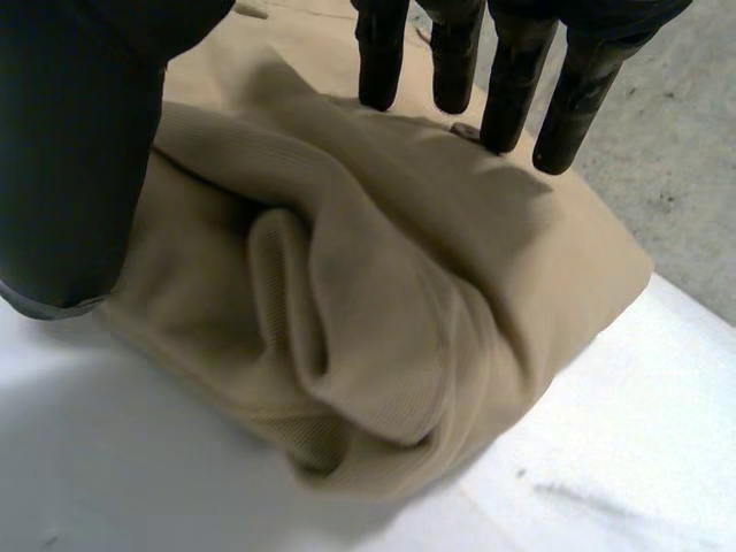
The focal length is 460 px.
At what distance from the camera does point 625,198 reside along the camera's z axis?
55.8 cm

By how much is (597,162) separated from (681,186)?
0.10 m

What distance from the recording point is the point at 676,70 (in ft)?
1.67

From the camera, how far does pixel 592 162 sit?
57.0 cm

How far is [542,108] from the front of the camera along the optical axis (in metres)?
0.59

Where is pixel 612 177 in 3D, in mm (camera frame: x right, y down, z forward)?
(310, -118, 561)

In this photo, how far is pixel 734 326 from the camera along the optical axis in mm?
522

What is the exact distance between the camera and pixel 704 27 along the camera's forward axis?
48.9 cm

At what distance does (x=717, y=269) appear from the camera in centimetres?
52.1

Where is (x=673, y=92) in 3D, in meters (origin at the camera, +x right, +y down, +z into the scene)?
(0.354, -0.206, 0.513)

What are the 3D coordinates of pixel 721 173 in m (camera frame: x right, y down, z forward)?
(0.401, -0.111, 0.503)

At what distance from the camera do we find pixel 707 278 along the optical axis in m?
0.53

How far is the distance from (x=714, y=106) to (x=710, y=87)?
0.069 feet

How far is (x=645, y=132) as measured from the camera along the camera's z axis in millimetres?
534

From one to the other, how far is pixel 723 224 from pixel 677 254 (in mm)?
54
